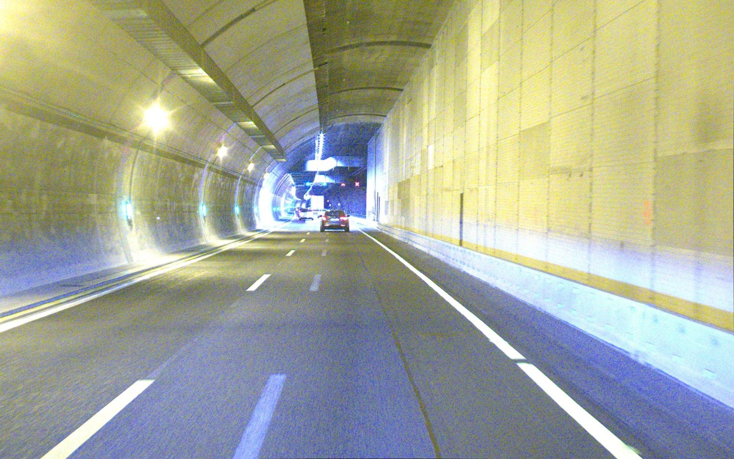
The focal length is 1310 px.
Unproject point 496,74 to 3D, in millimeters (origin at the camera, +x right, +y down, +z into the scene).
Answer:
(3483, -3951, 34546)

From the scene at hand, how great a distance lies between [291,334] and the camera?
50.3 feet

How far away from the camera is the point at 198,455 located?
25.9 ft

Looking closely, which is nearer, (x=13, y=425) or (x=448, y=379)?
(x=13, y=425)

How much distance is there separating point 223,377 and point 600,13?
1066 centimetres

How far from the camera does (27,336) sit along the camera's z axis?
1501 cm

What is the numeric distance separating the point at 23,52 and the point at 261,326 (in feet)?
22.6

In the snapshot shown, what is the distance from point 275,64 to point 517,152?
16917mm

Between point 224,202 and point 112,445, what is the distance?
51360 mm

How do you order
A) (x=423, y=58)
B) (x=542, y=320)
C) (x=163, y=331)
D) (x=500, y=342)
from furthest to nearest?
(x=423, y=58) > (x=542, y=320) > (x=163, y=331) > (x=500, y=342)

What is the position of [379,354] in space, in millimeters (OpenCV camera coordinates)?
(146, 1300, 13202)

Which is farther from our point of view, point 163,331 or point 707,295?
point 163,331

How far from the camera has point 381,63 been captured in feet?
202

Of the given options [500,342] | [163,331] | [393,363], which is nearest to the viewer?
[393,363]

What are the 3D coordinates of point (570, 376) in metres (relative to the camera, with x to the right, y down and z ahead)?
(1.84, 1.34, 11.66)

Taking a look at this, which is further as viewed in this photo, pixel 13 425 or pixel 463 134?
pixel 463 134

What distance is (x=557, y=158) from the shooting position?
940 inches

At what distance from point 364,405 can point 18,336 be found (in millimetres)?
6505

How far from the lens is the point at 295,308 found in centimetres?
1910

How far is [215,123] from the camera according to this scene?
45849 mm

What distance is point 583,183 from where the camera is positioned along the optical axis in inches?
829

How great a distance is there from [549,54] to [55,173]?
31.9ft

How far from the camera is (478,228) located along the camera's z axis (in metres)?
38.5
